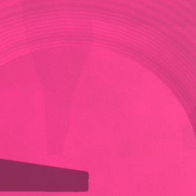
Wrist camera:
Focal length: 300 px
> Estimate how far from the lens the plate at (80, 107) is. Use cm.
16.2
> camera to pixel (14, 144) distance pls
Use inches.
6.3
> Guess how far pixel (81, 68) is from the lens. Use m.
0.159
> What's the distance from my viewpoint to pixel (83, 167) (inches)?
6.5
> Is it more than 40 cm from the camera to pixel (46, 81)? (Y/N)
N.
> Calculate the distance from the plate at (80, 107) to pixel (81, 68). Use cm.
2.1
